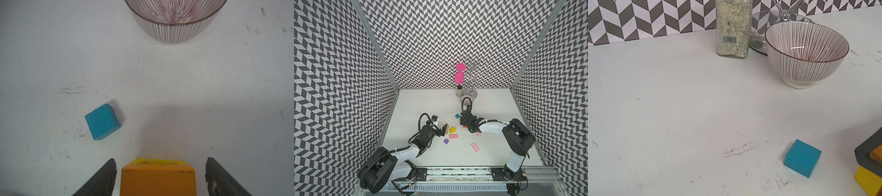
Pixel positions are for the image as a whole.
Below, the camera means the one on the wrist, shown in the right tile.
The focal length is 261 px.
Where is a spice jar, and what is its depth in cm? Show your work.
Location: (734, 16)
Edges: (716, 11), (751, 12)
Apparent size = √((751 - 716)² + (12 - 11)²) = 35 px
Actual size ≈ 5.0 cm
Distance = focal length × actual size / apparent size = 261 × 5.0 / 35 = 37.3 cm
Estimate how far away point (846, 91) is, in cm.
39.1
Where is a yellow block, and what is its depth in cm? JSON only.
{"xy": [867, 181], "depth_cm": 26.2}
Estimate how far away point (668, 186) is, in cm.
25.3
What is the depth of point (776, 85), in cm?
38.8
